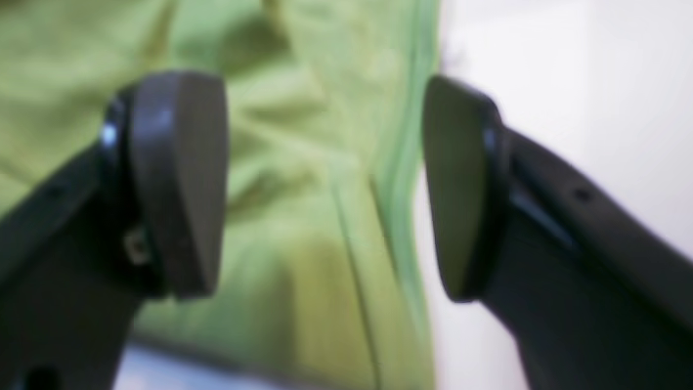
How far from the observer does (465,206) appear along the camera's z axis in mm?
92

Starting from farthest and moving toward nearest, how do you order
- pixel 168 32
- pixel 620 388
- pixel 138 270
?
pixel 168 32 > pixel 138 270 > pixel 620 388

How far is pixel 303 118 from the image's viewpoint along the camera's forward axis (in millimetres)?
167

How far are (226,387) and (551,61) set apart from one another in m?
0.163

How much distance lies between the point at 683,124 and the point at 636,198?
0.137 feet

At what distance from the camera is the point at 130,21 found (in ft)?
0.512

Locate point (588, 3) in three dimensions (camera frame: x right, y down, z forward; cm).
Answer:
(9.8, -7.8, 21.4)

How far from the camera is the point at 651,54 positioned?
0.222 m

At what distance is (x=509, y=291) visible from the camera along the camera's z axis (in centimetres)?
8.9

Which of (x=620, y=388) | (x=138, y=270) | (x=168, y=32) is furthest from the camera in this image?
(x=168, y=32)

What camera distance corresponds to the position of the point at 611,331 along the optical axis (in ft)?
0.221

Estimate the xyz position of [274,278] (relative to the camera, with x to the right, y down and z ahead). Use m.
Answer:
(-0.021, 0.024, 0.158)

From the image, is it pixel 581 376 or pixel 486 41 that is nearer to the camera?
pixel 581 376

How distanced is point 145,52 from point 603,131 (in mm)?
170

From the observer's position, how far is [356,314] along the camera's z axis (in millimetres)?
165

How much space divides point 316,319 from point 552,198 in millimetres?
99

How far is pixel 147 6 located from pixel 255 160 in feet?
0.195

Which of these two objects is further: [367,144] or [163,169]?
[367,144]

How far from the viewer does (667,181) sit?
0.218m

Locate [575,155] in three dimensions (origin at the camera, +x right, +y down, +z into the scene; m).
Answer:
(0.086, -0.015, 0.205)

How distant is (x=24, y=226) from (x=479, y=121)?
2.68 inches

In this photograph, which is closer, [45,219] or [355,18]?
[45,219]

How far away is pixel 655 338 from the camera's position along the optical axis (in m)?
0.061
